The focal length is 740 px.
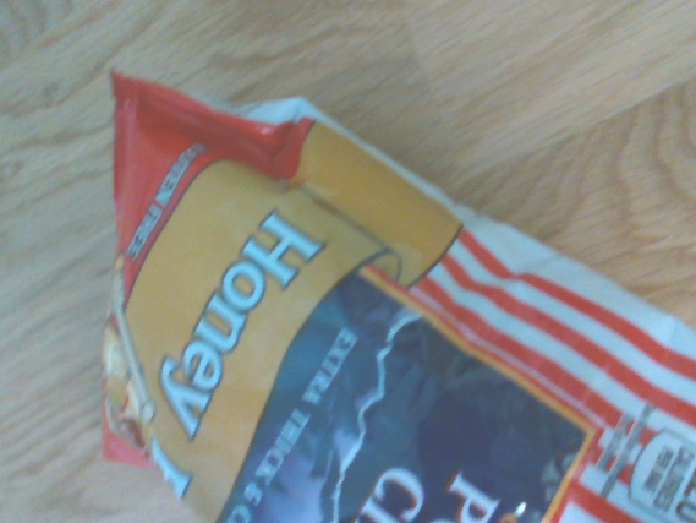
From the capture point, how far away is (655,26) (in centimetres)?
18.0

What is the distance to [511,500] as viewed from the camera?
142 mm

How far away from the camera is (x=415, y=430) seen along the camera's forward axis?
0.476ft

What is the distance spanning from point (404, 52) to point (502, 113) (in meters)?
0.032

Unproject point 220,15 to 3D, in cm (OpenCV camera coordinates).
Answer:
(-3.7, -7.2, 21.8)

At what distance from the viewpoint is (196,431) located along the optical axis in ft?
0.517

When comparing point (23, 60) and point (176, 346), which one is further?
point (23, 60)

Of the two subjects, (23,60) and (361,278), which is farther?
(23,60)

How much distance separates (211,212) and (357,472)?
6.2 cm

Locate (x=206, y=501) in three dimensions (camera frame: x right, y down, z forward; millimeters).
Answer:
(-30, 50, 157)

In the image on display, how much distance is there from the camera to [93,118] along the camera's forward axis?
0.777 ft

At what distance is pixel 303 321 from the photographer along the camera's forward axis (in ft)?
0.488

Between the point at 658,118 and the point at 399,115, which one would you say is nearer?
the point at 658,118

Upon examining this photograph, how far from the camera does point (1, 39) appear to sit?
0.809 feet

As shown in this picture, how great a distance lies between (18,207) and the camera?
0.823 feet

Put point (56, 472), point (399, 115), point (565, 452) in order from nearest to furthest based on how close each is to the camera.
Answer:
point (565, 452) < point (399, 115) < point (56, 472)

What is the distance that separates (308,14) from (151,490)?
158mm

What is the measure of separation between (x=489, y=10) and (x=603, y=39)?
0.029 meters

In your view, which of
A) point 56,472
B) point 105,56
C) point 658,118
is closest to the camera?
point 658,118

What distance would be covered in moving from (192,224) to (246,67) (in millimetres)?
75

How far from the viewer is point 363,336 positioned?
0.148 metres

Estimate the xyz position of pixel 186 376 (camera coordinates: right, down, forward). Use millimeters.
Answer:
(-34, 25, 158)

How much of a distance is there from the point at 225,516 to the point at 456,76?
0.122 m
